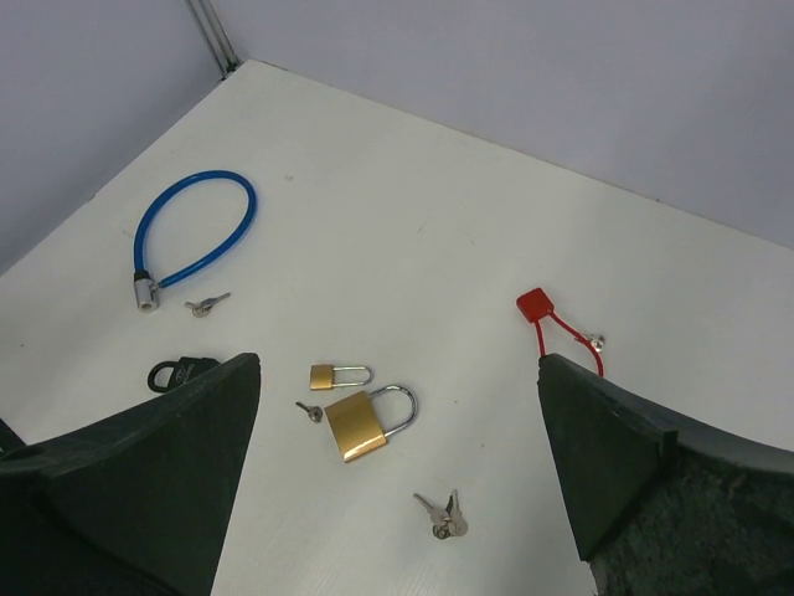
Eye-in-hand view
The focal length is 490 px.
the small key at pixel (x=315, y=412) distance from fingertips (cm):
43.5
